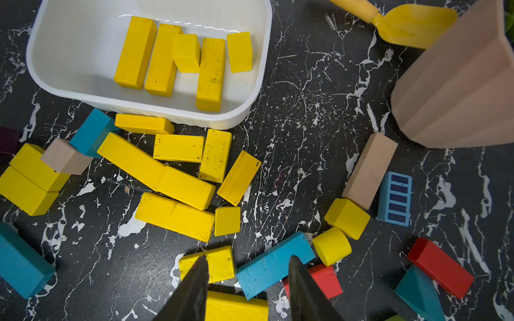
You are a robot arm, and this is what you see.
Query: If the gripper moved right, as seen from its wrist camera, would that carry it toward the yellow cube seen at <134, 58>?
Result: no
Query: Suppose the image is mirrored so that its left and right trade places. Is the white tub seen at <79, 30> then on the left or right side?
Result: right
